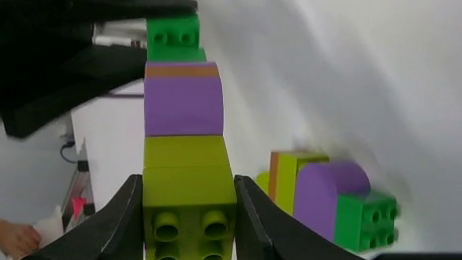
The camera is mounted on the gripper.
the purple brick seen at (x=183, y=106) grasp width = 31 millimetres.
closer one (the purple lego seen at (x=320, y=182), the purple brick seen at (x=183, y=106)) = The purple brick.
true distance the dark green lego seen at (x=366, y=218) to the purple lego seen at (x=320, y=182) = 37 millimetres.
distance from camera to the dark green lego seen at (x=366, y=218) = 231 millimetres.
